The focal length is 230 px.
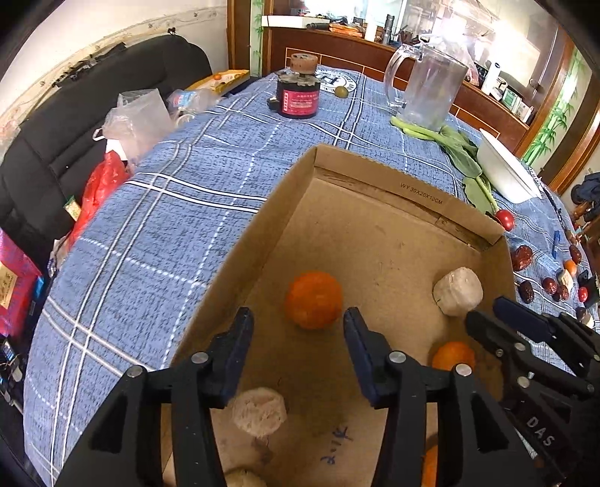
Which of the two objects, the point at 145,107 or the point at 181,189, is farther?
the point at 145,107

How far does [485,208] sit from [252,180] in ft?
0.923

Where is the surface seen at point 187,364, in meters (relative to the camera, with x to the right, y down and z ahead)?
(-0.041, 0.041, 0.070)

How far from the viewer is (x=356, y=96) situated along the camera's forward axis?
338mm

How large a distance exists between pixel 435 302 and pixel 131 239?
0.828 ft

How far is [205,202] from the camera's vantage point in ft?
0.608

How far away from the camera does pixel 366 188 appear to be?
7.74 inches

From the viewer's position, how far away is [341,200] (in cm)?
19.8

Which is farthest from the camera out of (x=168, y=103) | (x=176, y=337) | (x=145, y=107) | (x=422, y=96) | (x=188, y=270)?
(x=168, y=103)

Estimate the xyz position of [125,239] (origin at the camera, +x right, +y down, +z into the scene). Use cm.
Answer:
(-14.8, -1.1, 15.5)

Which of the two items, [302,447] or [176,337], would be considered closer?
[302,447]

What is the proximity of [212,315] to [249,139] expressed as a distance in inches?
7.54

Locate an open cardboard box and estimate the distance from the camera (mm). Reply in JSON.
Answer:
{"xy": [375, 210], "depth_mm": 197}

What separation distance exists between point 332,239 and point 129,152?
612 millimetres

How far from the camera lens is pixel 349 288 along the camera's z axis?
6.13 inches

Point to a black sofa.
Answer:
(75,124)

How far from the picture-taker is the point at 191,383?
0.199ft

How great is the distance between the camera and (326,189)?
20.4 centimetres

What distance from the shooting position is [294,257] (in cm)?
16.5
